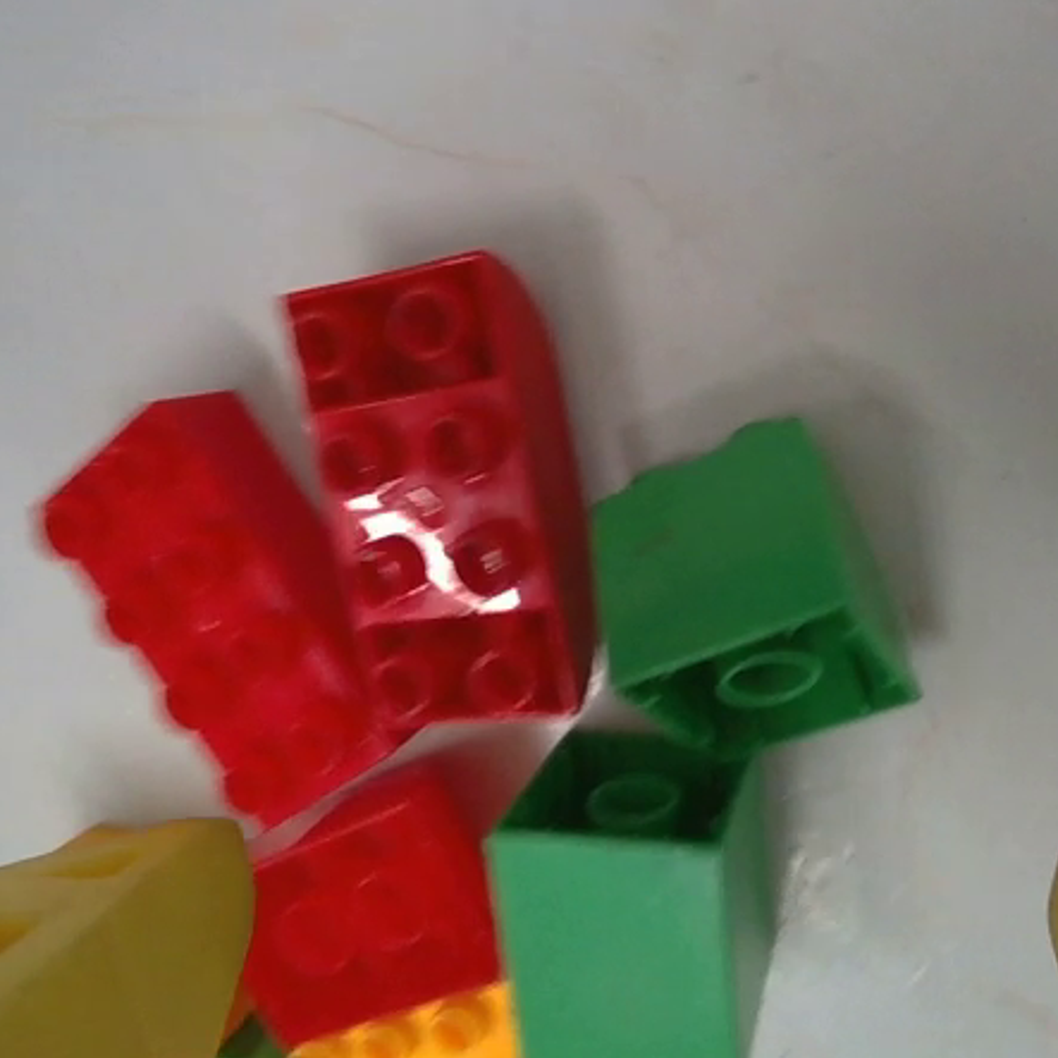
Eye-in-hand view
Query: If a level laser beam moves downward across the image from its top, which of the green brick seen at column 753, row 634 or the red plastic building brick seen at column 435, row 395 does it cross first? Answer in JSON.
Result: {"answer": "the red plastic building brick"}
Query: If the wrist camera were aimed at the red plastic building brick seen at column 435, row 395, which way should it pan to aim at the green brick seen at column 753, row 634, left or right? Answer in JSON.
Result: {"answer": "right"}
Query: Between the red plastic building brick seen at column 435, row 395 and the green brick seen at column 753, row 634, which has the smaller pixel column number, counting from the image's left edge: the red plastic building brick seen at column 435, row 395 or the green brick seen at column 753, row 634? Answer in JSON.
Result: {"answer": "the red plastic building brick"}
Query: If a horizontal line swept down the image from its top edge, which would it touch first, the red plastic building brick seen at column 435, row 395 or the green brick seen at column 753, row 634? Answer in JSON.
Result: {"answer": "the red plastic building brick"}
